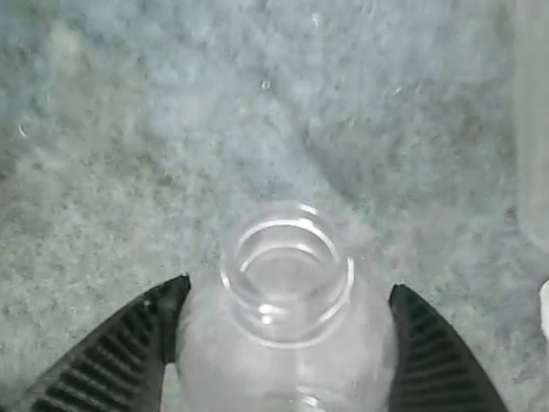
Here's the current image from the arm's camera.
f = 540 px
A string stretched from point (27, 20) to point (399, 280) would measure 15.7 centimeters.
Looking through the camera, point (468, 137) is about 18.7 centimeters away.
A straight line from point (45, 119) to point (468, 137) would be 14.4 centimeters long.
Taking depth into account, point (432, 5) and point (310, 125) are 5.3 centimeters apart.
